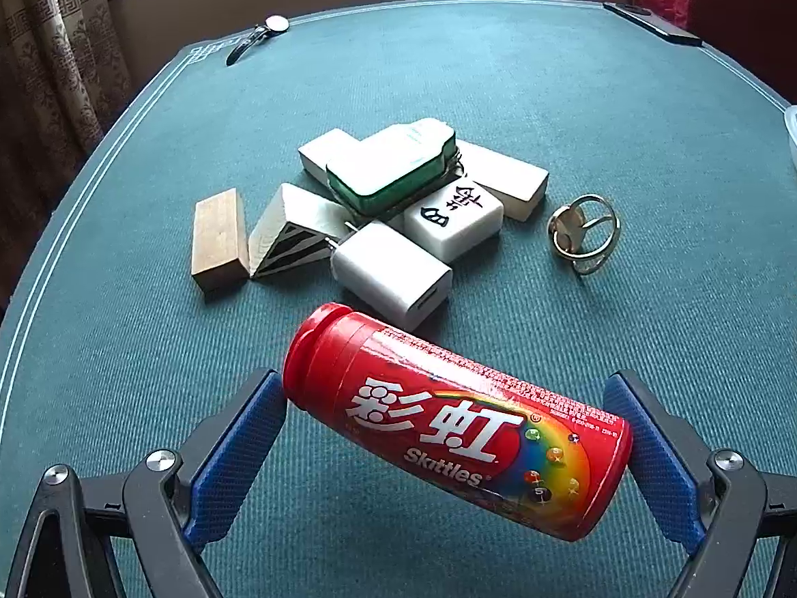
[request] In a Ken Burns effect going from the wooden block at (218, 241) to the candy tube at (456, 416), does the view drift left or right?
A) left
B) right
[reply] B) right
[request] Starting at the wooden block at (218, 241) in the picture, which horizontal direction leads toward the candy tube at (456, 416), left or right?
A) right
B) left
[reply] A) right
